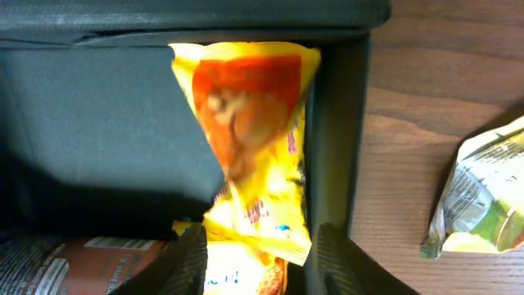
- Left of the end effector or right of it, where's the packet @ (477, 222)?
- Confirmed: right.
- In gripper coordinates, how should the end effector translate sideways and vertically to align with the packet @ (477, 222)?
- It's 11.7 centimeters right and 2.5 centimeters down.
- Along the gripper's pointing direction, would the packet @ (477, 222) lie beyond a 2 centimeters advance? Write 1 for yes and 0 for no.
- 1
